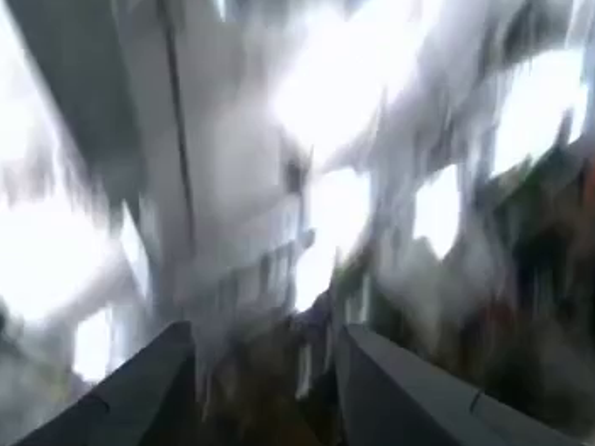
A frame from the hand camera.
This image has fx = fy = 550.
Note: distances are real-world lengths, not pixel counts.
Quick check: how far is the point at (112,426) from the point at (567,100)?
roughly 2.71 m
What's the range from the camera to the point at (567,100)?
roughly 2.47 m
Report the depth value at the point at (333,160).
roughly 2.30 m
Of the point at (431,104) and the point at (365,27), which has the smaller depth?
the point at (365,27)
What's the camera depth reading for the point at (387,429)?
roughly 0.08 m
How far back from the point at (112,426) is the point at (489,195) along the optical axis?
roughly 2.80 m
